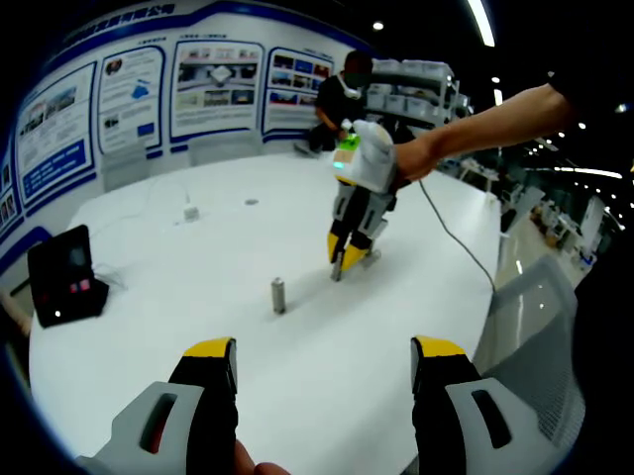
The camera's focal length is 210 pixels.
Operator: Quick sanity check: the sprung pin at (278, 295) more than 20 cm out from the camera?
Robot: Yes
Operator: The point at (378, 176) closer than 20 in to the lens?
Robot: Yes
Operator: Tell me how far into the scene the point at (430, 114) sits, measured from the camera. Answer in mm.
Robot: Approximately 1987 mm.
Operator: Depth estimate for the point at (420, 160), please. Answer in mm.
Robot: It's 242 mm away.
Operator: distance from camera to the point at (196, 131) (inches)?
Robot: Around 62.0 in.
